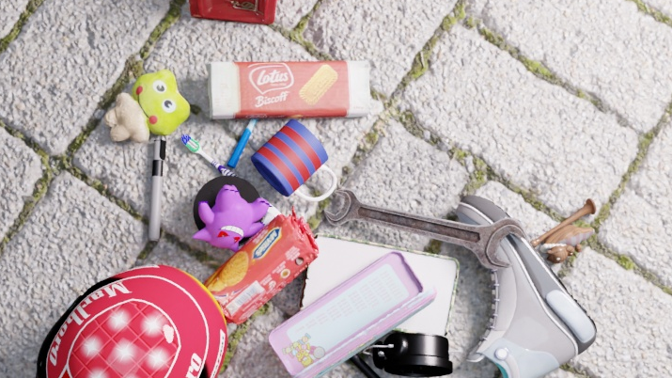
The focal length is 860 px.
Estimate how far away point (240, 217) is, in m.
1.095
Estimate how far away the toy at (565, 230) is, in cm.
118.1
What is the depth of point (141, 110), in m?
1.166
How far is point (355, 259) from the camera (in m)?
1.139
